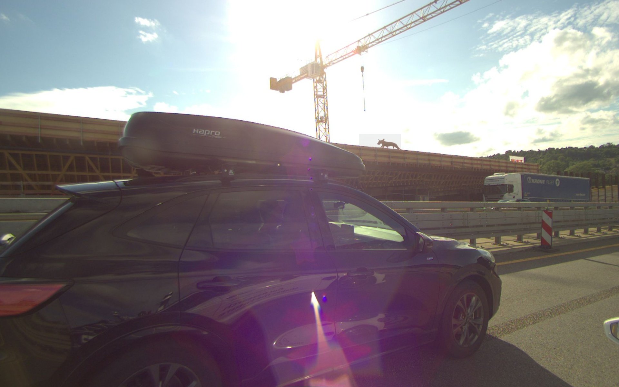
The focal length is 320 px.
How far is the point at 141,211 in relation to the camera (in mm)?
1799

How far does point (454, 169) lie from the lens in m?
36.4

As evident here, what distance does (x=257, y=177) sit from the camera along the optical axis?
237 cm

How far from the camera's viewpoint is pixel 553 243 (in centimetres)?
1035

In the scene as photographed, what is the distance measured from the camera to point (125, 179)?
5.97ft

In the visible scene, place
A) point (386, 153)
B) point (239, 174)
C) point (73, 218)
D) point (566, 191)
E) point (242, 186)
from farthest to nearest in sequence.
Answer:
point (566, 191)
point (386, 153)
point (239, 174)
point (242, 186)
point (73, 218)

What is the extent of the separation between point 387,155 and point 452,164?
9.77 m

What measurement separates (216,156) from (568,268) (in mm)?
7711

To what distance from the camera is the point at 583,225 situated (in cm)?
1352

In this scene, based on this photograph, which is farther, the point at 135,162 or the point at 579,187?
the point at 579,187

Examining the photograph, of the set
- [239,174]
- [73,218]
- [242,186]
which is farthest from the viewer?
[239,174]

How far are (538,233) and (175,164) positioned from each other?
1106 centimetres

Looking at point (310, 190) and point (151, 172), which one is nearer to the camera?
point (151, 172)

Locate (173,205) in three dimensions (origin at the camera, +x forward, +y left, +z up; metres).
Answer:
(2.00, 0.87, -0.06)

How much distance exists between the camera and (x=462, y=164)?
116 ft

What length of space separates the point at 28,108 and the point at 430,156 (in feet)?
103

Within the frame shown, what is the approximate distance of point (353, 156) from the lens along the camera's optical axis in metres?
27.4

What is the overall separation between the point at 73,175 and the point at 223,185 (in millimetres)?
854

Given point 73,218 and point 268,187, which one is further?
point 268,187

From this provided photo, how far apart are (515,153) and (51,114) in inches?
1854

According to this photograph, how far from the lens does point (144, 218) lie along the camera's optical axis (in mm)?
1745

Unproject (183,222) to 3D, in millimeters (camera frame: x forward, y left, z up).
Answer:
(2508, 1017, -198)

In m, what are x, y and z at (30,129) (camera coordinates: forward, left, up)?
(16.47, 14.58, 3.30)
